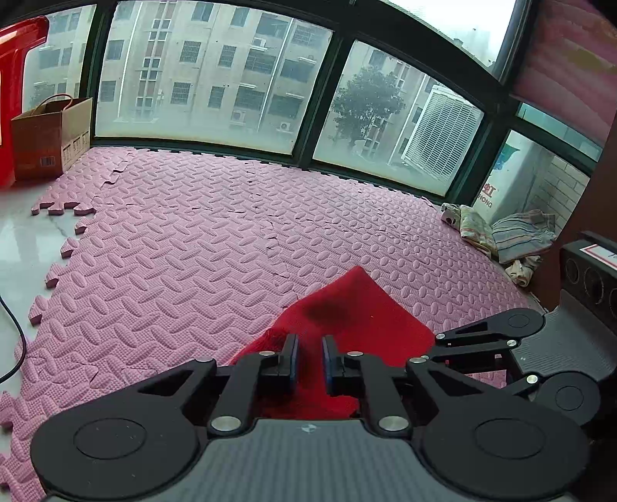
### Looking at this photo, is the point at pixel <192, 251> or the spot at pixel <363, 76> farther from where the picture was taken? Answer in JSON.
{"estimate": "spot at pixel <363, 76>"}

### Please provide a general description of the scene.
A robotic gripper is positioned over a red piece of cloth lying on a pink, textured floor covering. Large dark-framed windows look out onto a multi-storey building, a tree and an outdoor air-conditioning unit. A cardboard box stands on the left, and several pieces of folded or bunched fabric lie near the windows on the right.

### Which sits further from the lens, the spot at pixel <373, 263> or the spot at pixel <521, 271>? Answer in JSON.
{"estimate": "spot at pixel <521, 271>"}

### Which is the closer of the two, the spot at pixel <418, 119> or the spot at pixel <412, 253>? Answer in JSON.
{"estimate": "spot at pixel <412, 253>"}

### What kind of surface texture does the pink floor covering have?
It has a raised pattern of short, slanted bars arranged in a woven-looking design.

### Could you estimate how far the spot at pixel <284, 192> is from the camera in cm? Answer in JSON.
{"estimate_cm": 56.7}

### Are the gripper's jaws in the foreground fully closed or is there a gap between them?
There is a gap between them.

